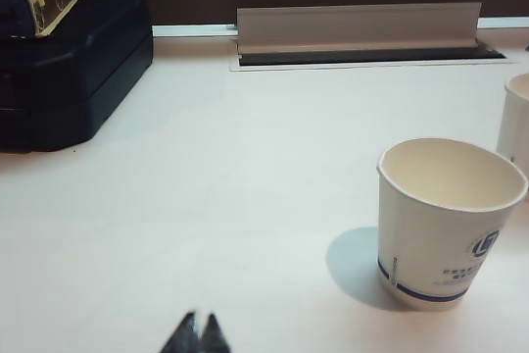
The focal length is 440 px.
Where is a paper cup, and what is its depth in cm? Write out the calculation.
Position in the image: (449, 193)
Endpoints: (385, 286), (472, 145)
Apparent size = √((472 − 385)² + (286 − 145)²) = 166 px
Real size ≈ 10.0 cm
Distance from the camera = focal length × real size ÷ apparent size = 440 × 10.0 ÷ 166 = 26.5 cm
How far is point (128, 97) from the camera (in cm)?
53.3
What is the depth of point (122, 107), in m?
0.510
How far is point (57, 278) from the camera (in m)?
0.294
